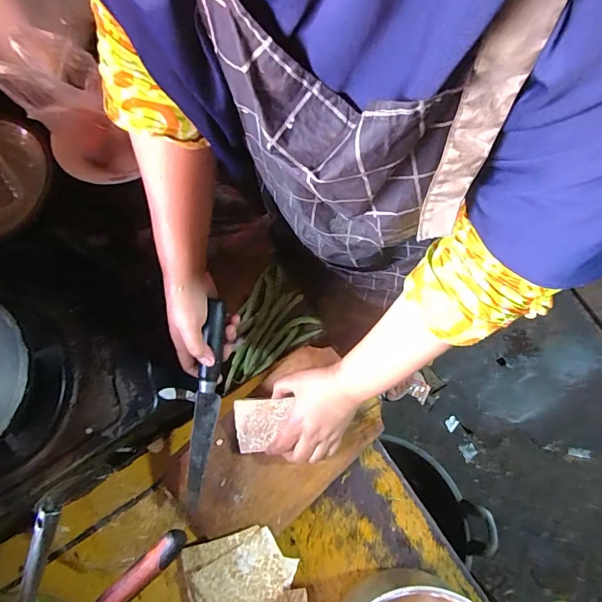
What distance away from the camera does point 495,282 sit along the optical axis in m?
0.327

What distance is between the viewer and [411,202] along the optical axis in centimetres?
29.5

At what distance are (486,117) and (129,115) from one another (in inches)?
12.42

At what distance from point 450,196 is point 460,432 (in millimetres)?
1022

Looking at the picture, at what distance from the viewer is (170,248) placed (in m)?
0.444

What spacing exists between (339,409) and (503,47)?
0.350m

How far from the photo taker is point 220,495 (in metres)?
0.503

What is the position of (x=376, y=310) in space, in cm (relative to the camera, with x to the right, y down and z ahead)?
(13.7, 1.9, 72.9)

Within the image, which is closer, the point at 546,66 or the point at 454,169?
the point at 546,66

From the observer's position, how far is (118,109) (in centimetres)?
39.9

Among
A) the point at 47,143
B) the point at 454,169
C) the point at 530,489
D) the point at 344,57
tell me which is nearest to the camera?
the point at 344,57

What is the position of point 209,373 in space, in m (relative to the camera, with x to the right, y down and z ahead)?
(-0.105, 0.086, 0.482)

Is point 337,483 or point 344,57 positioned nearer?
point 344,57

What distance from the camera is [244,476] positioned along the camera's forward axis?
1.665 ft

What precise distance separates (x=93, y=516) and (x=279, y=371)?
11.72 inches

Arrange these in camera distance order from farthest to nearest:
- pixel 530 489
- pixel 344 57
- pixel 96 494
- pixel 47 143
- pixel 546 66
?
1. pixel 530 489
2. pixel 47 143
3. pixel 96 494
4. pixel 344 57
5. pixel 546 66

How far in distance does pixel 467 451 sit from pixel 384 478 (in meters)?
0.722

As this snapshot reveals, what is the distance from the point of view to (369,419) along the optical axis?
516 millimetres

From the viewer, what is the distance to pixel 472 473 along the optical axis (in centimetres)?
107.5

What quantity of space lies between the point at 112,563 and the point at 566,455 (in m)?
1.182

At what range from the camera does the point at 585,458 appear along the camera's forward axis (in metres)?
1.097

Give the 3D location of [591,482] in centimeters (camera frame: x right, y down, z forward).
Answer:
(82.0, 51.2, 106.8)
